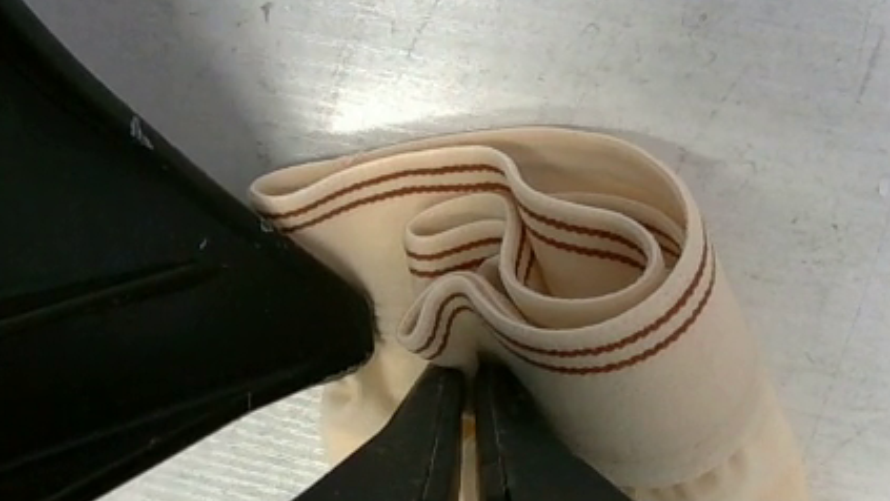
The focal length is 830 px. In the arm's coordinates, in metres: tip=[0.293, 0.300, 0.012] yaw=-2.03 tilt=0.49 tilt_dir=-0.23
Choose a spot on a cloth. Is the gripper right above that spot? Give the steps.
Cloth: pixel (548, 251)
Where the gripper would land: (460, 346)
Error right in the image ≈ 0.016 m
Error up in the image ≈ 0.024 m
Image right, in the arm's axes = (cos(yaw), sin(yaw)) = (cos(-2.03), sin(-2.03)) = (-0.443, -0.896)
Image up, in the arm's axes = (-sin(yaw), cos(yaw)) = (0.896, -0.443)
Move = error right · image right + error up · image up = 0.016 · (-0.443, -0.896) + 0.024 · (0.896, -0.443) = (0.014, -0.025) m
Target = tip + move = (0.293, 0.300) + (0.014, -0.025) = (0.307, 0.275) m
Length of the move = √(0.014² + (-0.025)²) = 0.029 m
Lined up (within 0.02 m)? 0.029 ≥ 0.02, so no
